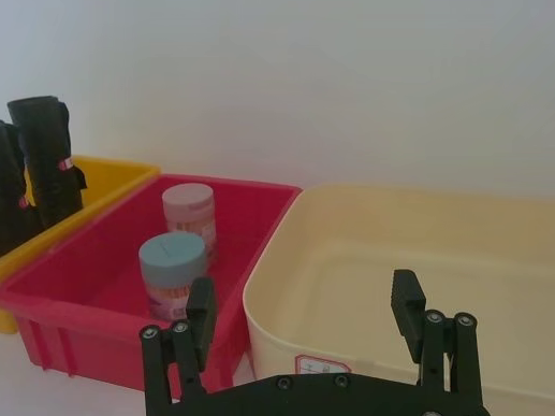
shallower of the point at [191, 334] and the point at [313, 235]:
The point at [191, 334].
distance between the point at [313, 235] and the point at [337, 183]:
6.2 cm.
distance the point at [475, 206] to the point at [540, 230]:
6.7 cm.
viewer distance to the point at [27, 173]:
47.1 cm.
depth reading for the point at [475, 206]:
42.1 cm.
